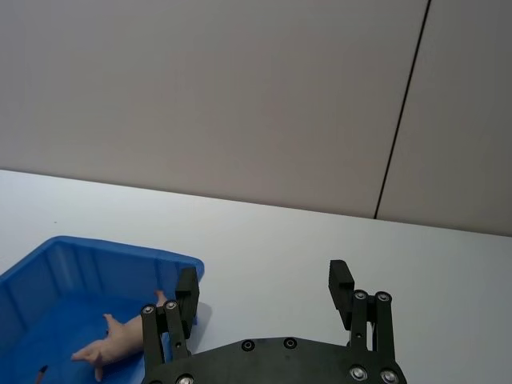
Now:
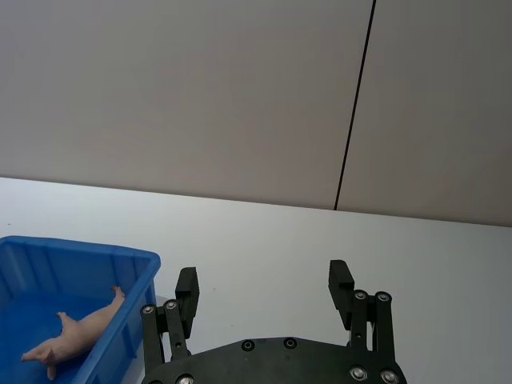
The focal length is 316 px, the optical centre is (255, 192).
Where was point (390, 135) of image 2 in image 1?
[438, 143]
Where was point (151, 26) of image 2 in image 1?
[195, 31]
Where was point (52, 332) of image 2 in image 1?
[99, 334]
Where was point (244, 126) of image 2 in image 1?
[284, 132]
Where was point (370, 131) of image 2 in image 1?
[416, 139]
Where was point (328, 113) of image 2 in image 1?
[372, 119]
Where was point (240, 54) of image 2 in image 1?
[283, 59]
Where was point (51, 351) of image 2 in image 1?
[99, 353]
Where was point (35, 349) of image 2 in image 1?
[83, 349]
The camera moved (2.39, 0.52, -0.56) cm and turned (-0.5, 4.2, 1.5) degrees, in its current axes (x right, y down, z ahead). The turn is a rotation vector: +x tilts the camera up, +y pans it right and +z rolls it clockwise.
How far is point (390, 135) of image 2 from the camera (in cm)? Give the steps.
Match in image 1: (438, 143)
Lens distortion: small
Corrected for the turn = (438, 143) rotated by (0.5, -4.2, -1.5) degrees = (407, 138)
Parallax in x = 407 - 390 = 17 px
Pixels from centre = 407 - 255 = 152 px
Depth = (focal length × move right - pixels from centre × move ahead) / parallax = (316 × 2.39 - 152 × (-0.56)) / 17 = (755.24 - (-85.12)) / 17 = 840.36 / 17 = 49.4 cm
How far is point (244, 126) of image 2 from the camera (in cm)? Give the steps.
Match in image 1: (284, 132)
Lens distortion: small
Corrected for the turn = (284, 132) rotated by (0.5, -4.2, -1.5) degrees = (259, 129)
Parallax in x = 259 - 244 = 15 px
Pixels from centre = 259 - 255 = 4 px
Depth = (focal length × move right - pixels from centre × move ahead) / parallax = (316 × 2.39 - 4 × (-0.56)) / 15 = (755.24 - (-2.24)) / 15 = 757.48 / 15 = 50.5 cm
